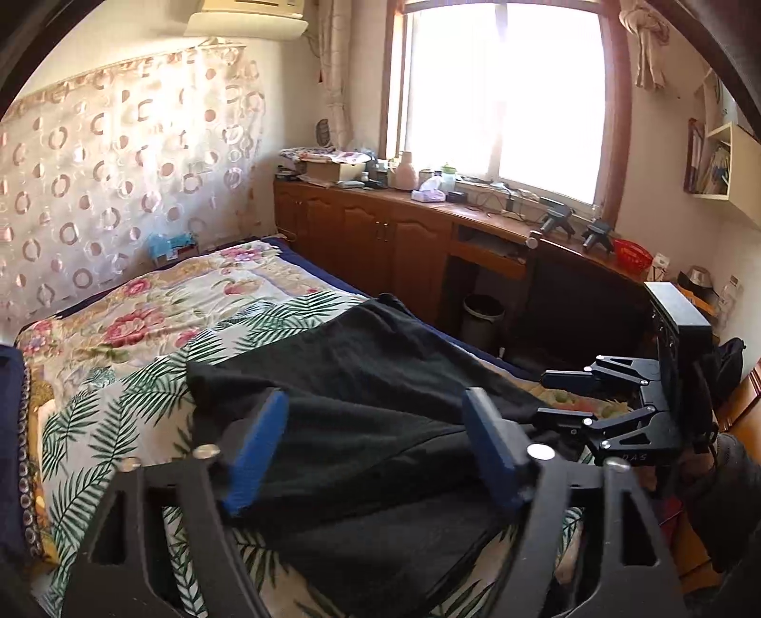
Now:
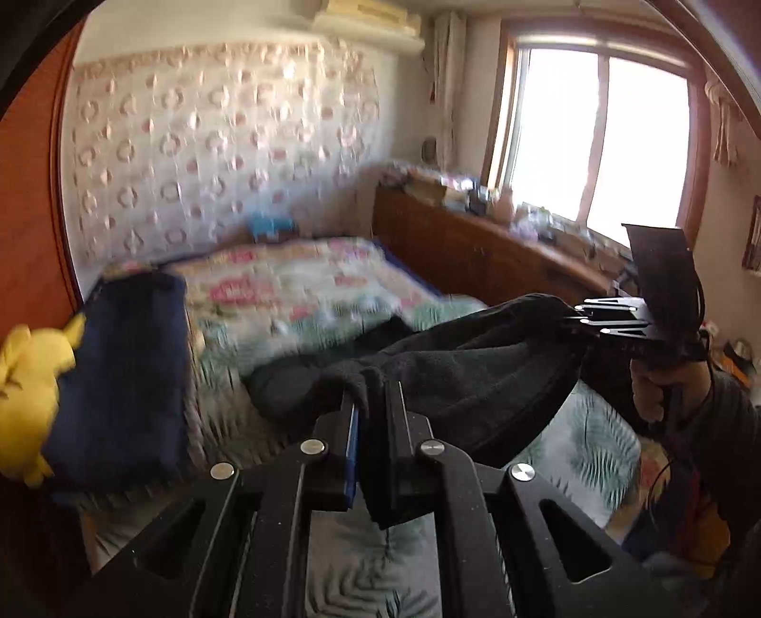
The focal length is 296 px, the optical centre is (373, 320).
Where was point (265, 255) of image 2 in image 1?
[158, 280]
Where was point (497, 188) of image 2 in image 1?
[396, 156]
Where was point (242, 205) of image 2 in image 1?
[139, 231]
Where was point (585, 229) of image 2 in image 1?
[499, 181]
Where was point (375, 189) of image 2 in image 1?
[272, 183]
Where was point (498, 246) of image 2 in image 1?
[403, 215]
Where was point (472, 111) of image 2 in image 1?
[361, 82]
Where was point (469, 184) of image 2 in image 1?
[365, 158]
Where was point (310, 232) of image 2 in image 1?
[211, 243]
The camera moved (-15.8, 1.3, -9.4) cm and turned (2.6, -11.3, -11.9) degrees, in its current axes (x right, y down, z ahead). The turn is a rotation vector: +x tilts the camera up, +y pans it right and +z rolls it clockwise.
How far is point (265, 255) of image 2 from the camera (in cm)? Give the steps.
Match in image 1: (158, 280)
Lens distortion: too large to triangulate
Depth by eye ≈ 126.3 cm
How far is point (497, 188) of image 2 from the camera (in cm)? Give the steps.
Match in image 1: (396, 156)
Lens distortion: too large to triangulate
Depth by eye ≈ 173.6 cm
